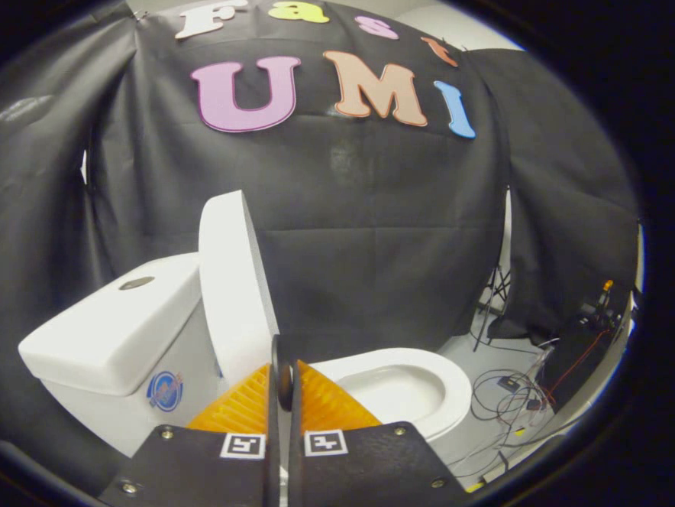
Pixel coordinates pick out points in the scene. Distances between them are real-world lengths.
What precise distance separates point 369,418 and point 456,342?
4.671 ft

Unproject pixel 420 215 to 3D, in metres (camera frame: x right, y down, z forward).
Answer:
(0.282, -0.147, 0.804)

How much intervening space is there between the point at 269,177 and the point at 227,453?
69.2 cm

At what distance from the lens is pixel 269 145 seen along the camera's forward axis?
0.624 m

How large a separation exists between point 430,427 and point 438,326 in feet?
2.192

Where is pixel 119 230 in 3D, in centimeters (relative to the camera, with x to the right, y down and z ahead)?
(-56.2, -8.5, 47.3)

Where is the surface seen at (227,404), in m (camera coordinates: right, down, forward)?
(-0.045, 0.077, 0.083)

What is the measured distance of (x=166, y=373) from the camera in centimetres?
14.1

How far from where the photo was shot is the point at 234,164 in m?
0.608

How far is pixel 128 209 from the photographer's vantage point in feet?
1.585

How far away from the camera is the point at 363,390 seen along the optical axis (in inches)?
20.06

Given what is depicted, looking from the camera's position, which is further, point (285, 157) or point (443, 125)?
point (443, 125)

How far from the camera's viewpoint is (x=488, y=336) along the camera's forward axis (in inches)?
47.97

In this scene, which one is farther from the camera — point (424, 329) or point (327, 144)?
point (424, 329)

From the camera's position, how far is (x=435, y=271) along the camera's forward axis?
861 millimetres

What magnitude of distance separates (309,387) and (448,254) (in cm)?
87.2

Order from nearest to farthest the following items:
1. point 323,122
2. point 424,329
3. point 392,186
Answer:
point 323,122 → point 392,186 → point 424,329

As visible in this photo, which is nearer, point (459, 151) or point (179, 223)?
point (179, 223)

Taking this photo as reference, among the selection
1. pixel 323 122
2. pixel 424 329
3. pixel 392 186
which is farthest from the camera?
pixel 424 329

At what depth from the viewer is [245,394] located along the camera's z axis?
0.094 metres

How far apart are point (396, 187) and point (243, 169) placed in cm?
46.4

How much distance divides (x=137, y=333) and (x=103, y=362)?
39 millimetres

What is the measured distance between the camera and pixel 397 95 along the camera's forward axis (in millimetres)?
675
